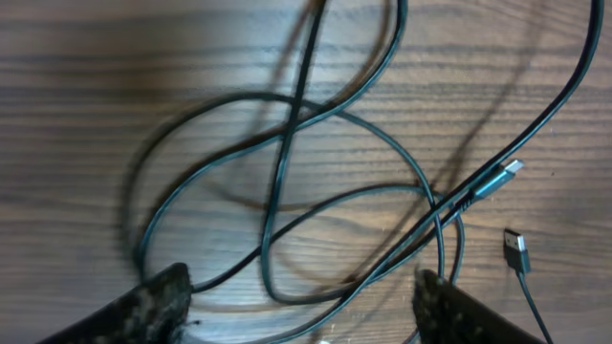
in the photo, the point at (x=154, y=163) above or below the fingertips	Above.
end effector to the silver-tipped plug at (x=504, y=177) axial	83 millimeters.
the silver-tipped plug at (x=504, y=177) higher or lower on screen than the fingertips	Higher.
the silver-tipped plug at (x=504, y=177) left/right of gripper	Right.
